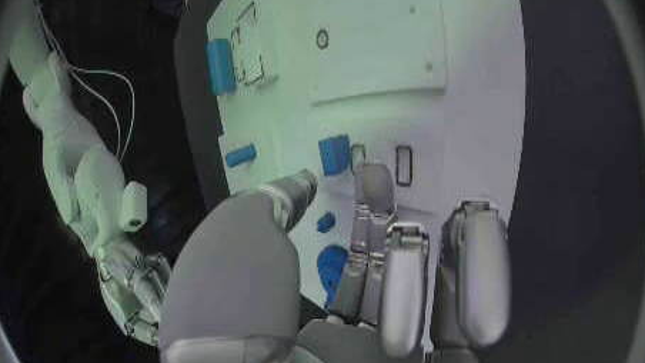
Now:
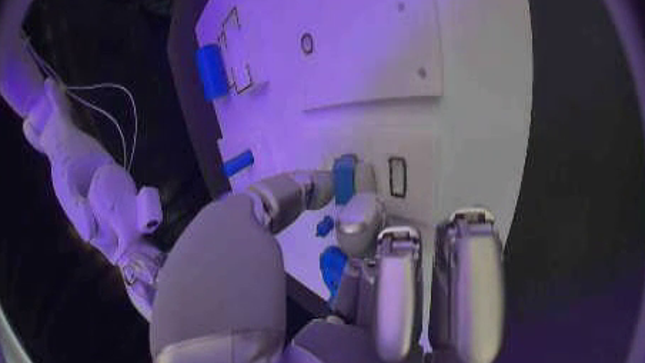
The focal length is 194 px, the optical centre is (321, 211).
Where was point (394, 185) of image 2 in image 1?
[400, 173]
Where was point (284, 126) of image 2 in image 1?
[291, 119]
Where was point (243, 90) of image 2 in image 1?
[253, 82]
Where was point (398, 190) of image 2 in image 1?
[404, 179]
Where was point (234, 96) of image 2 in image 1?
[242, 90]
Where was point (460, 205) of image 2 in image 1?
[464, 195]
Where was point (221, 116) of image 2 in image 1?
[225, 112]
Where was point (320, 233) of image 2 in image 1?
[321, 230]
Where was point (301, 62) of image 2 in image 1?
[315, 56]
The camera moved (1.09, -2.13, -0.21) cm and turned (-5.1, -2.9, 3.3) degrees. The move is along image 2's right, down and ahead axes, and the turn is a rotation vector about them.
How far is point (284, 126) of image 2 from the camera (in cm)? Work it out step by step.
Same point in image 1: (291, 119)
Lens distortion: too large to triangulate
Depth by eye ≈ 18.0 cm
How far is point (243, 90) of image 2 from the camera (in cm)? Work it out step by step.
Same point in image 1: (253, 82)
Lens distortion: too large to triangulate
Depth by eye ≈ 17.1 cm
